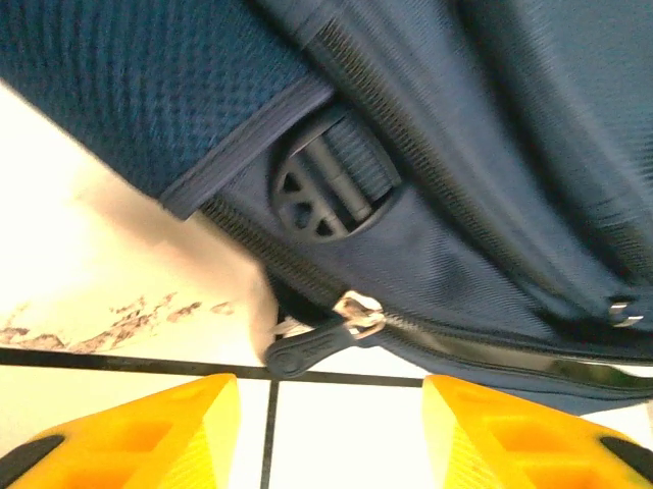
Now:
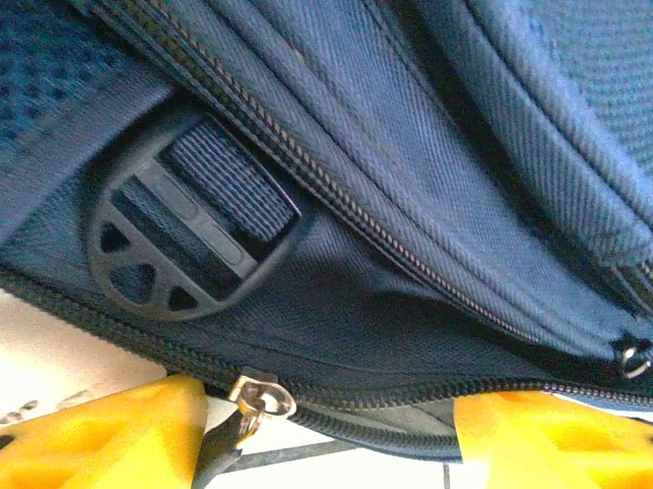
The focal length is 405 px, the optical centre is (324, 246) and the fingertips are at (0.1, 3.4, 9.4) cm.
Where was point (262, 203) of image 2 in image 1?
[375, 174]
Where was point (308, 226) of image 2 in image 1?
[401, 191]
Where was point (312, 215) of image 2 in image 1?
[404, 184]
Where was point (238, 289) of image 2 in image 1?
[356, 228]
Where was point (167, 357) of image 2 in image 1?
[303, 270]
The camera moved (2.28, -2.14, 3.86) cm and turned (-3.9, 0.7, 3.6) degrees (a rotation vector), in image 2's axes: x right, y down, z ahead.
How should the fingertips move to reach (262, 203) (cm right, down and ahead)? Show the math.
In image 1: (375, 174)
Lens distortion: small
Corrected for the turn = (375, 174) rotated by (3.9, -0.7, -3.6) degrees = (365, 142)
Parallax in x = 365 - 262 = 103 px
Pixels from centre = 365 - 324 = 41 px
Depth = (focal length * move right - pixels from centre * move ahead) / parallax = (405 * 2.28 - 41 * 3.86) / 103 = (923.4 - 158.26) / 103 = 765.14 / 103 = 7.4 cm
Right of the camera = (x - centre x) * depth / focal length = (262 - 324) * 7.4 / 405 = -1.1 cm
Down from the camera = (y - centre y) * depth / focal length = (203 - 246) * 7.4 / 405 = -0.8 cm
From the fingertips = (right, down, depth) - fingertips = (-1.1, -0.8, 7.4) - (0.1, 3.4, 9.4) = (-1.2, -4.2, -2.0) cm
Between the fingers? no
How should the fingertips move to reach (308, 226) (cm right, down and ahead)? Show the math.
In image 1: (401, 191)
Lens distortion: small
Corrected for the turn = (401, 191) rotated by (3.9, -0.7, -3.6) degrees = (392, 158)
Parallax in x = 392 - 308 = 84 px
Pixels from centre = 392 - 324 = 68 px
Depth = (focal length * move right - pixels from centre * move ahead) / parallax = (405 * 2.28 - 68 * 3.86) / 84 = (923.4 - 262.48) / 84 = 660.92 / 84 = 7.9 cm
Right of the camera = (x - centre x) * depth / focal length = (308 - 324) * 7.9 / 405 = -0.3 cm
Down from the camera = (y - centre y) * depth / focal length = (226 - 246) * 7.9 / 405 = -0.4 cm
From the fingertips = (right, down, depth) - fingertips = (-0.3, -0.4, 7.9) - (0.1, 3.4, 9.4) = (-0.4, -3.8, -1.5) cm
Between the fingers? no
